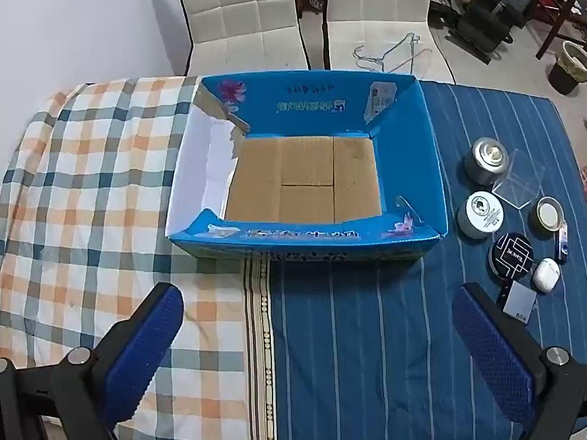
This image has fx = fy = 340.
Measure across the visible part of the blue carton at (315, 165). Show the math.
Actual size ≈ 34.8 cm
Edge pixels: (175, 165), (439, 165)
Size in the image = 439 - 175 = 264 px
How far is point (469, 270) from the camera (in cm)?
46.4
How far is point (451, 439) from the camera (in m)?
0.350
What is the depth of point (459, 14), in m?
1.648
